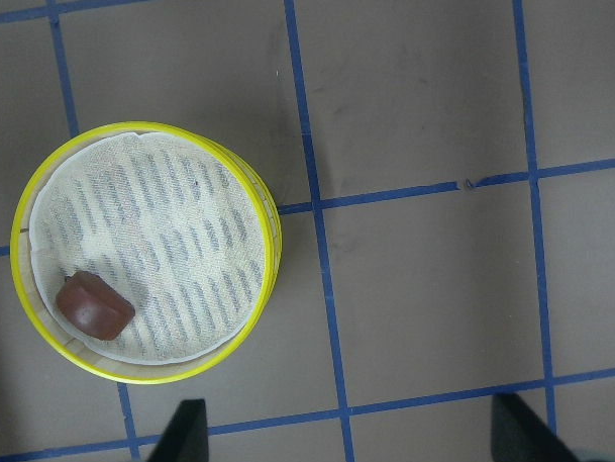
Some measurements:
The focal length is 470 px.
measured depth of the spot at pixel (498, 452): 139 mm.
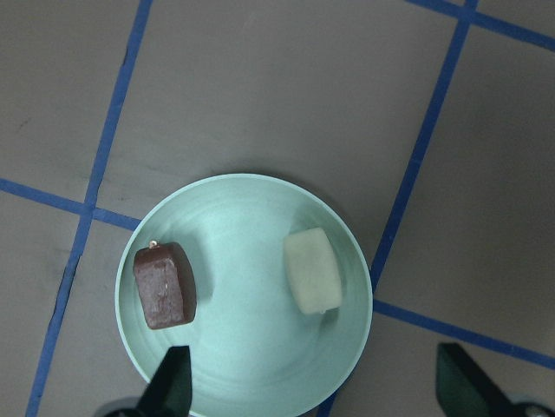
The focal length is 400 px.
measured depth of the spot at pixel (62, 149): 328 mm.
